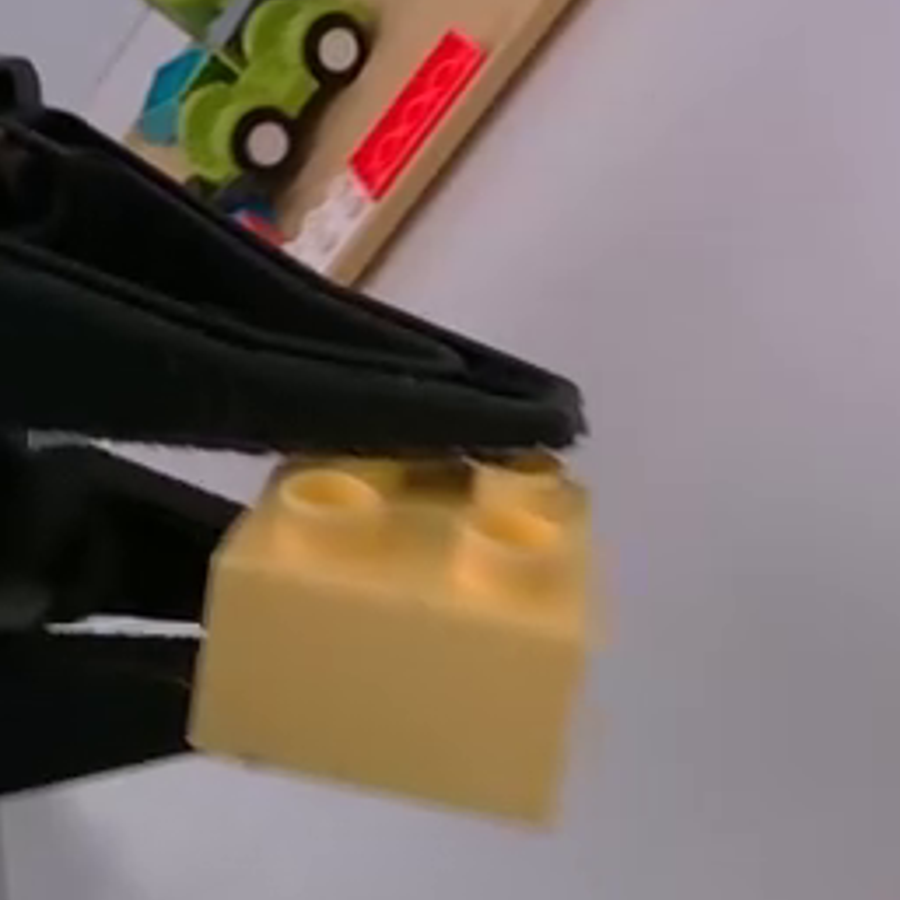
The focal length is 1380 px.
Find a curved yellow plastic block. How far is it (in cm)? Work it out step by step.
Pixel: (397, 611)
Opposite edges: (210, 586), (586, 648)
Size in pixels = sqrt((586 - 210)^2 + (648 - 586)^2) = 381 px
Physical size ≈ 3.2 cm
Distance from the camera = focal length * physical size / size in pixels = 1380 * 3.2 / 381 = 11.6 cm
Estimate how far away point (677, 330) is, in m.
0.366
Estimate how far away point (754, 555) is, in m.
0.315
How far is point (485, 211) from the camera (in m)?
0.458
